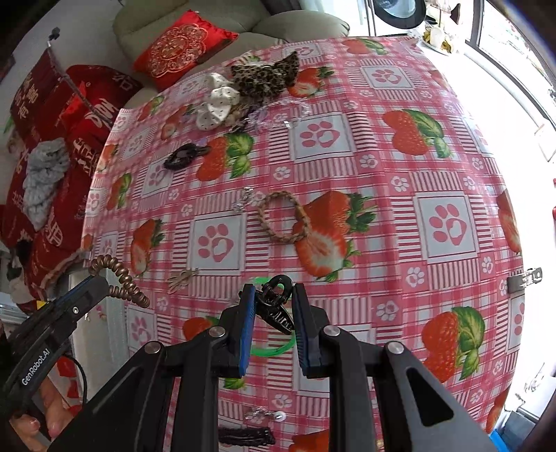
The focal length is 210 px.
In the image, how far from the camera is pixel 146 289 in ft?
0.83

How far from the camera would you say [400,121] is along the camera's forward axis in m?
0.20

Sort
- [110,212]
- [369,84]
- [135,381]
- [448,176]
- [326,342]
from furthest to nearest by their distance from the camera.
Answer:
1. [110,212]
2. [369,84]
3. [448,176]
4. [326,342]
5. [135,381]

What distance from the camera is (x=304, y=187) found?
221mm

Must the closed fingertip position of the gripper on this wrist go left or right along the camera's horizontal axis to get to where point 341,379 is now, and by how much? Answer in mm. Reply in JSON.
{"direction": "right", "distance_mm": 21}

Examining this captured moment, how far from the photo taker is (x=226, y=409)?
0.18 m

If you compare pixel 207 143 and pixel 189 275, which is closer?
pixel 189 275

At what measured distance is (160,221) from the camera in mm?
275

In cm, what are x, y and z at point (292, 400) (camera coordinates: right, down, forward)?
(1.9, 16.1, 16.6)

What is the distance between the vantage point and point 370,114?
217mm

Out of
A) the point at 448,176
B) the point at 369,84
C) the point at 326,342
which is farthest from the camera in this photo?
the point at 369,84

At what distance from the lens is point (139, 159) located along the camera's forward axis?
349 mm

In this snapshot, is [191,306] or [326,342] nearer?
[326,342]

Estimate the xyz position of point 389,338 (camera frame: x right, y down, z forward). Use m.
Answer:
(0.105, 0.091, 0.156)

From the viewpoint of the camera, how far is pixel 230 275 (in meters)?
0.22

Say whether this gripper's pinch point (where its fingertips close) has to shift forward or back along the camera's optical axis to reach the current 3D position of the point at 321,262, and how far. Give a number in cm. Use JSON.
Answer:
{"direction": "forward", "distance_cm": 6.5}

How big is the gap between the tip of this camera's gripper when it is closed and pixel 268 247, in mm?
90

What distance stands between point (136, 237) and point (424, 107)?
467 millimetres

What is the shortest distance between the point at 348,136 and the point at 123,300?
389mm

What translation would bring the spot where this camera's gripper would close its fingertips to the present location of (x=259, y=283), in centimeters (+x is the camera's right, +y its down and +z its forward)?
(-1.4, 0.9, 7.9)

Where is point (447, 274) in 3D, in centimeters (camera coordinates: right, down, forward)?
(16.7, 3.5, 15.1)

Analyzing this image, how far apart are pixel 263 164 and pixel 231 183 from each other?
0.04 meters

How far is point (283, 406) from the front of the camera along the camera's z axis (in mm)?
166

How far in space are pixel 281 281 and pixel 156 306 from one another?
204mm

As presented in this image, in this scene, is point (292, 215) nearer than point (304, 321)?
No
